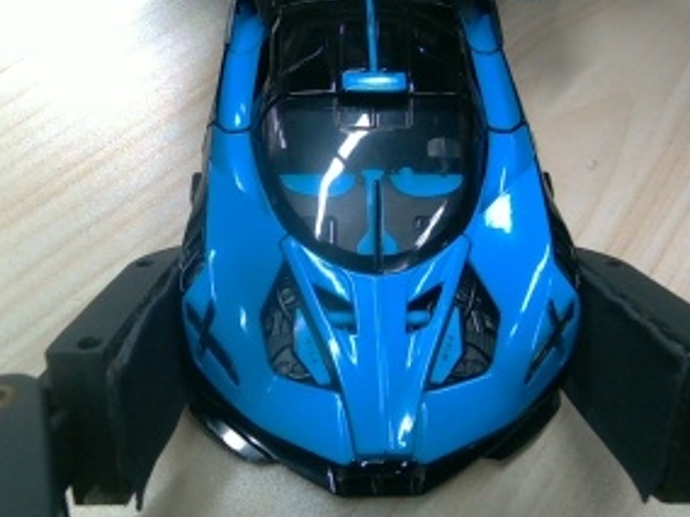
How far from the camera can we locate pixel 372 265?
8.1cm

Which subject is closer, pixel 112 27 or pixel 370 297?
pixel 370 297

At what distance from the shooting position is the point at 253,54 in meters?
0.10

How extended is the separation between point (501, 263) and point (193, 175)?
0.08 meters

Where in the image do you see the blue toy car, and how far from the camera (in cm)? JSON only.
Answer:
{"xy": [377, 258], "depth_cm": 8.2}

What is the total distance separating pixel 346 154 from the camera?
0.283 feet

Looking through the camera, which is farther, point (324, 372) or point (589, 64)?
point (589, 64)

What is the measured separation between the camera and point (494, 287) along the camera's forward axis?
8.1cm

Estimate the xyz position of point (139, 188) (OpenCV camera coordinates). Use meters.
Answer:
(-0.050, -0.017, 0.124)

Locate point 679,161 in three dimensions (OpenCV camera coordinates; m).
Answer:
(0.084, -0.025, 0.135)

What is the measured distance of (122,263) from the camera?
0.12m

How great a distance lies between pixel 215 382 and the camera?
78 mm

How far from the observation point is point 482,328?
8.0cm

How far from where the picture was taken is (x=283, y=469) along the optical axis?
9.6 centimetres

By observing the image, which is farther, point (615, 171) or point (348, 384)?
point (615, 171)

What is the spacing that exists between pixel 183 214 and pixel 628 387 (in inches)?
3.71

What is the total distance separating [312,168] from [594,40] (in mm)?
117

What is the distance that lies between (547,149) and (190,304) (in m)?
0.10
